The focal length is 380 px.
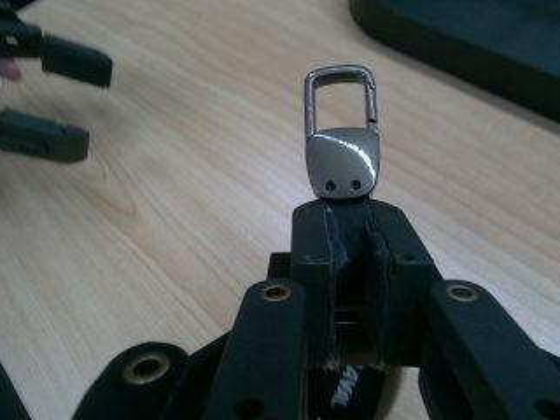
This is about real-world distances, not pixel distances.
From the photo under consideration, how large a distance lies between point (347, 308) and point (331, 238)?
1.7cm

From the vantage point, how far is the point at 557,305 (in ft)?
0.534

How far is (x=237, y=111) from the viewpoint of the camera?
0.265 meters

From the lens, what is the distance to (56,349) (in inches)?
8.10

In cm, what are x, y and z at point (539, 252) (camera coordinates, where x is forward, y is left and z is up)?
(17.6, -12.8, -2.1)

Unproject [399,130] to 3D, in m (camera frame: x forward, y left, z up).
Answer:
(0.229, -0.074, 0.049)

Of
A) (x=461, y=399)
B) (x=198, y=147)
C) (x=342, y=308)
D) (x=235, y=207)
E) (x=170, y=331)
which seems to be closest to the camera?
(x=461, y=399)

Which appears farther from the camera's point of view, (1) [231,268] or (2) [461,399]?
(1) [231,268]

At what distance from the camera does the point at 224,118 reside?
0.264m

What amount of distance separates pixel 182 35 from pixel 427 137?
22.1cm

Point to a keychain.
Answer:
(342, 132)

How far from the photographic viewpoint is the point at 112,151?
27.1 cm

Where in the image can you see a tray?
[536, 60]

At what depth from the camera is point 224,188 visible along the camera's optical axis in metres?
0.235

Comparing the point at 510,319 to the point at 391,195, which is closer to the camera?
the point at 510,319

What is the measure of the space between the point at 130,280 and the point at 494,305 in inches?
7.69

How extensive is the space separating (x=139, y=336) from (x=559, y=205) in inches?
8.91

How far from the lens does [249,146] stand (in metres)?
0.247

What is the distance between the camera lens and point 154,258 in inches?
8.69
